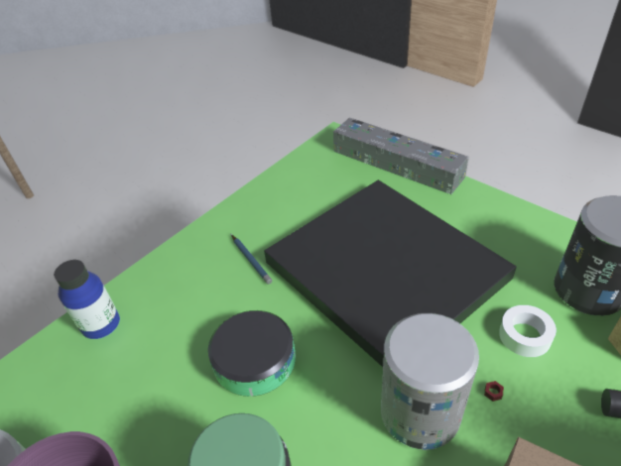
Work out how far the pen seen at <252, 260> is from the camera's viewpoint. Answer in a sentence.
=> The pen seen at <252, 260> lies at roughly 640 mm from the camera.
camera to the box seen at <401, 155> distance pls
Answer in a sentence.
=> The scene depth at the box seen at <401, 155> is 723 mm.
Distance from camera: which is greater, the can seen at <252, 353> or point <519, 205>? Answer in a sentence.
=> In this photo, of the can seen at <252, 353> and point <519, 205>, the more distant one is point <519, 205>.
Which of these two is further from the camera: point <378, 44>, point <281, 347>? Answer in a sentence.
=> Of point <378, 44> and point <281, 347>, the more remote from the camera is point <378, 44>.
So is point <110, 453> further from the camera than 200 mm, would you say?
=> yep
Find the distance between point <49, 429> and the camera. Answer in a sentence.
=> From the lens, point <49, 429> is about 507 mm away.
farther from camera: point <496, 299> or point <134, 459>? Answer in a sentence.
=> Of point <496, 299> and point <134, 459>, the one sitting further away is point <496, 299>.
